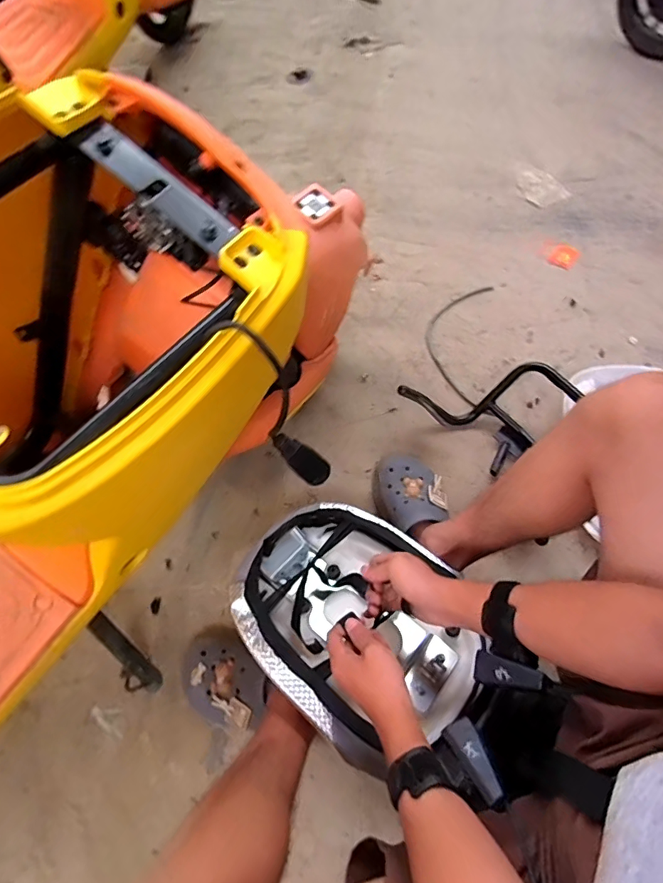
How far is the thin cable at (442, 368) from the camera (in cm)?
100.1
